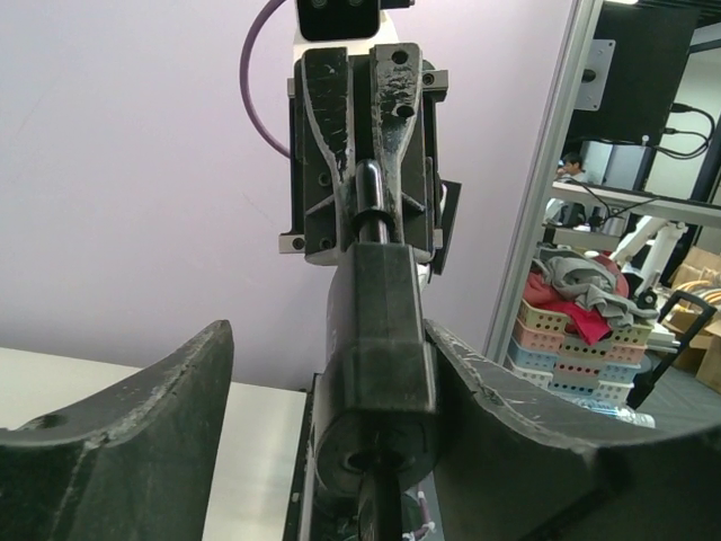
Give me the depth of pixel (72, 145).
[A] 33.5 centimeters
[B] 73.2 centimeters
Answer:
B
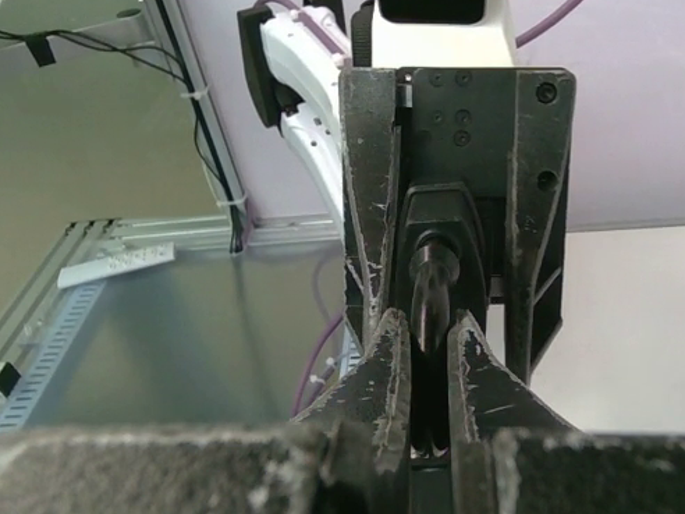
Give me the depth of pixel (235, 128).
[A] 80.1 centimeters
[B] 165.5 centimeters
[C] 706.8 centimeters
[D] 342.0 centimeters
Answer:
A
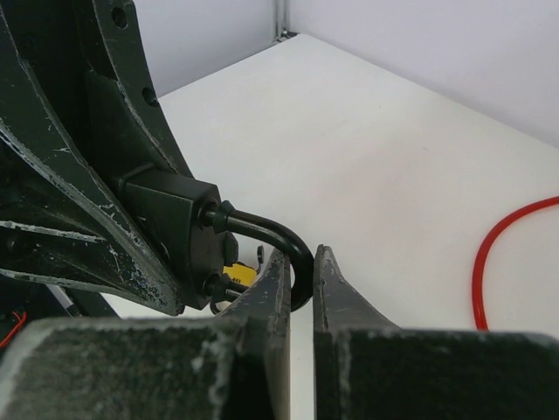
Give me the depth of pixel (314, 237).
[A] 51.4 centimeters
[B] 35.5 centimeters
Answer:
A
